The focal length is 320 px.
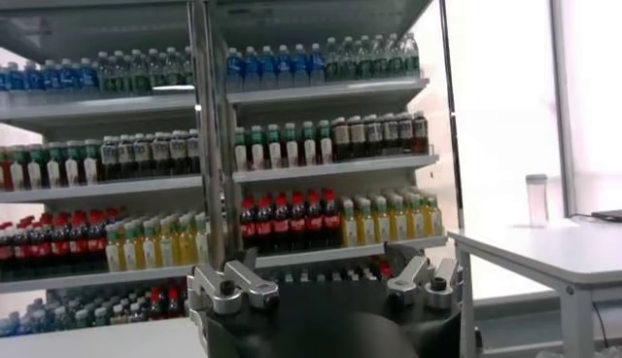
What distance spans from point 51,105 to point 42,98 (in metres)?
0.102

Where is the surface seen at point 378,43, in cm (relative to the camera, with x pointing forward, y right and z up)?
(141.4, 28.1, 61.2)

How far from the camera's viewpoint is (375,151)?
140.0cm

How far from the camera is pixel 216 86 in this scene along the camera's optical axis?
1249mm

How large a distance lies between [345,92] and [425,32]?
81.0 cm

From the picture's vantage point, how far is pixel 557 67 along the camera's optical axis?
1.996 m

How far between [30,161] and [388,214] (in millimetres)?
1487

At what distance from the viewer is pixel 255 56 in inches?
54.88

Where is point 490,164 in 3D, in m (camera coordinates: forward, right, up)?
(1.995, 1.092, 0.110)

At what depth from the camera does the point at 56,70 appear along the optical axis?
1.324 m

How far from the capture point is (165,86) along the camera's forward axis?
1.357 meters

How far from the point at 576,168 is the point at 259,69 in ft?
6.626

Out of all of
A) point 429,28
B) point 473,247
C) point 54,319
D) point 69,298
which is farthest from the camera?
point 429,28

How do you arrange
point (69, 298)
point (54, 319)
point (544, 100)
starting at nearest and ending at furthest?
point (54, 319), point (69, 298), point (544, 100)

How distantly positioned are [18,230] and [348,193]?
142.2 centimetres

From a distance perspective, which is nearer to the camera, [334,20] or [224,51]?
[224,51]

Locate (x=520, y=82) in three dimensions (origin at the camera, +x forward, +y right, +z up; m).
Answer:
(2.000, 1.287, 0.627)

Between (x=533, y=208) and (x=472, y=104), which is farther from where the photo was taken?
(x=472, y=104)

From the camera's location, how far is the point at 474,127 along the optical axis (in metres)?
1.983

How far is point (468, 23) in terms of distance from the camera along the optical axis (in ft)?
6.444

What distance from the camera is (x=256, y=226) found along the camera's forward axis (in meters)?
1.325

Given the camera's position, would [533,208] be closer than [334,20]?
Yes

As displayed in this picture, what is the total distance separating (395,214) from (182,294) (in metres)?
0.951
